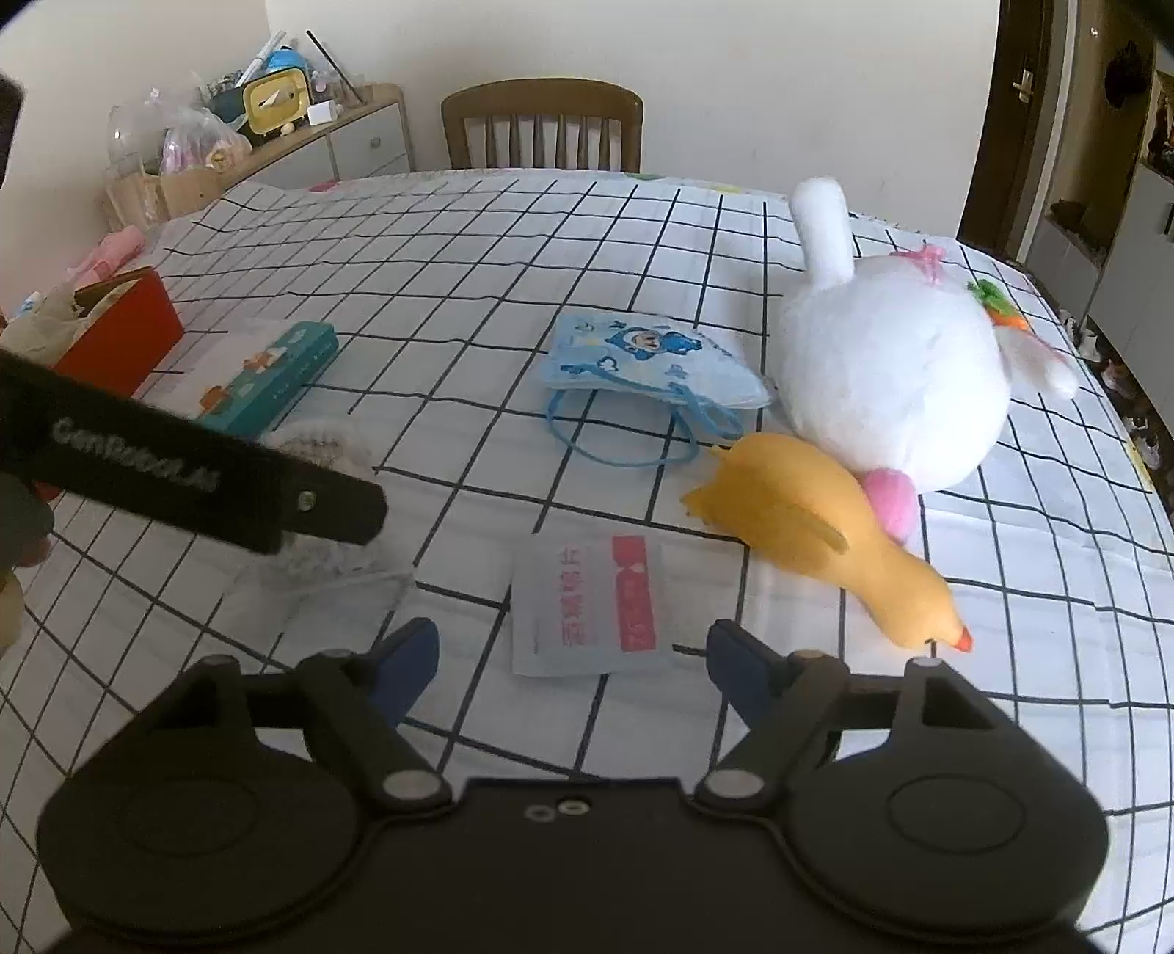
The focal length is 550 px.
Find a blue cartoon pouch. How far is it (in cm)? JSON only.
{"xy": [646, 360], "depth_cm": 24.8}
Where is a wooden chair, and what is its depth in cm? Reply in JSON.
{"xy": [543, 124], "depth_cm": 93.3}
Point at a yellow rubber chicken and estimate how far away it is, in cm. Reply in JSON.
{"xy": [821, 529], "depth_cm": 16.0}
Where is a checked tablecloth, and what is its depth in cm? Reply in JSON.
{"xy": [439, 243], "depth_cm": 37.2}
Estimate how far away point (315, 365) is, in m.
0.268
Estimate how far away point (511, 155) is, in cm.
100.1
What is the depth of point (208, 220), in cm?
47.0
